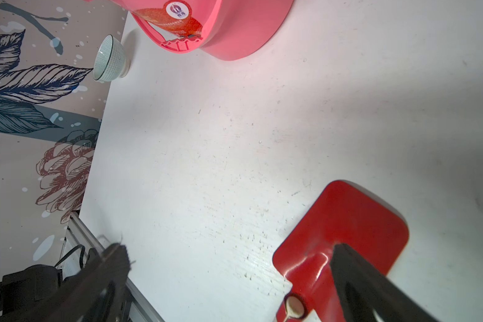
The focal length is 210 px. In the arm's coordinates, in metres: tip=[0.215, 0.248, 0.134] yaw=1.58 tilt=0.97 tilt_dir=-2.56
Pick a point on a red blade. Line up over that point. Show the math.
Red blade: at (340, 234)
Where the gripper would land: (310, 232)
Gap right in the image ≈ 0.021 m
Gap up in the image ≈ 0.000 m
Image right, in the arm's axes = (cos(yaw), sin(yaw)) = (cos(1.58), sin(1.58)) = (-0.009, 1.000)
Image up, in the arm's axes = (-sin(yaw), cos(yaw)) = (-1.000, -0.009)
Move = gap right · image right + gap up · image up = 0.021 · (-0.009, 1.000) + 0.000 · (-1.000, -0.009) = (0.000, 0.021) m
Goal = tip + move = (0.215, 0.248) + (0.000, 0.021) = (0.215, 0.269) m
Length of the move = √(0.000² + 0.021²) = 0.021 m
Already lined up (within 0.02 m)? 0.021 ≥ 0.02, so no
